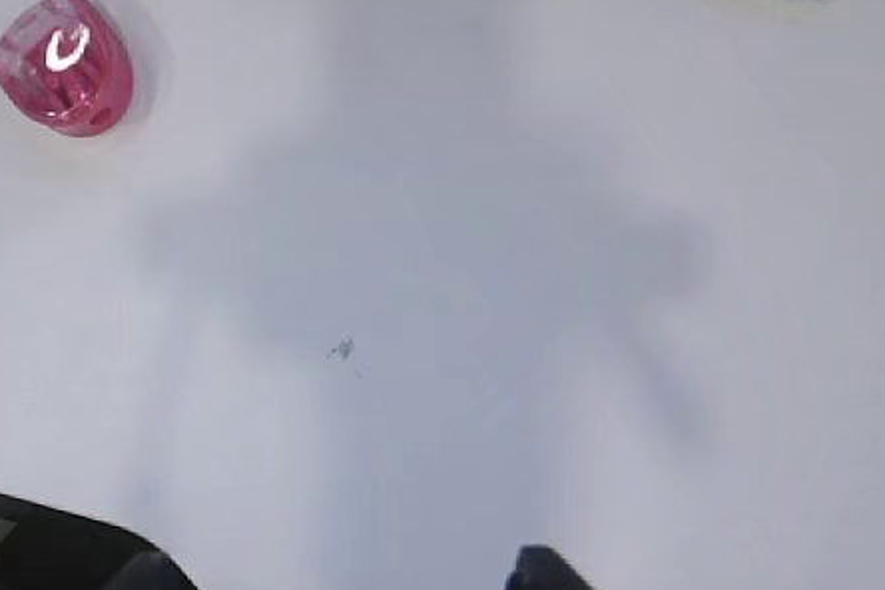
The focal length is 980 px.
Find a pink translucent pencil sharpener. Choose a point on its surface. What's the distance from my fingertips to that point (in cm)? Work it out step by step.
Where the fingertips would meet: at (333, 577), depth ≈ 12.1 cm
Pink translucent pencil sharpener: at (62, 62), depth ≈ 29.5 cm
Forward = object depth − fingertip depth = 29.5 − 12.1 = 17.4 cm
Right of the fingertips ≈ -8.3 cm
Down from the fingertips ≈ -11.8 cm
Total distance = √(forward² + right² + down²) = √(17.4² + (-8.3)² + (-11.8)²) = 22.6 cm
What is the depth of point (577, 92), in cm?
28.8
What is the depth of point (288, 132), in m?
0.304
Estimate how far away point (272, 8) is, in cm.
30.4
